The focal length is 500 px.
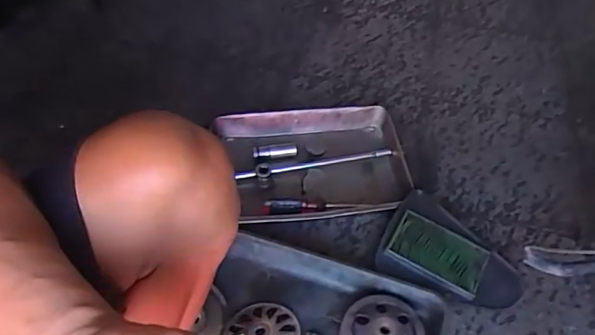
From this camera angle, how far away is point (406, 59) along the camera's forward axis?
112.6 cm

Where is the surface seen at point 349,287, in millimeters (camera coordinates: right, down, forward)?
(78, 179, 741)

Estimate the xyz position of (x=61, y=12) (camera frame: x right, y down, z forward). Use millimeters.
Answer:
(-473, -311, 1070)

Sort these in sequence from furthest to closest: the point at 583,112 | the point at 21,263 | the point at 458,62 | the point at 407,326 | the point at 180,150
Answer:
the point at 458,62 → the point at 583,112 → the point at 407,326 → the point at 180,150 → the point at 21,263

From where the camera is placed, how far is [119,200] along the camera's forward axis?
36.4 cm

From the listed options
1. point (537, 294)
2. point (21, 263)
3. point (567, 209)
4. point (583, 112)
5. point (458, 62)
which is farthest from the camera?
point (458, 62)

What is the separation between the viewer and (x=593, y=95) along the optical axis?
1035mm

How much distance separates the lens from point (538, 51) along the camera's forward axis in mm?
1142

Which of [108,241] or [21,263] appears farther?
[108,241]

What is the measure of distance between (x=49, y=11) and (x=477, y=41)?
0.920 m

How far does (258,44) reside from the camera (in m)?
1.148

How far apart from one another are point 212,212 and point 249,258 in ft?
1.274

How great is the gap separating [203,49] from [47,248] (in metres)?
0.885

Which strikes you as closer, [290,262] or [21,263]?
[21,263]

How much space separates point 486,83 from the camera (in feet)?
3.503

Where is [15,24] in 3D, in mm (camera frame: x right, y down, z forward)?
(-521, -263, 990)

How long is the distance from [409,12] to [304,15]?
0.262m

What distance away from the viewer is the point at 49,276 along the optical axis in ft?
0.987

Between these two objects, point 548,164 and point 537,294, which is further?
point 548,164

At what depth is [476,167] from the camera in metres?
0.916

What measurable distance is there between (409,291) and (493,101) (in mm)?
514

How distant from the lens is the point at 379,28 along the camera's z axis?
1201mm

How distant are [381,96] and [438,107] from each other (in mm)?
119
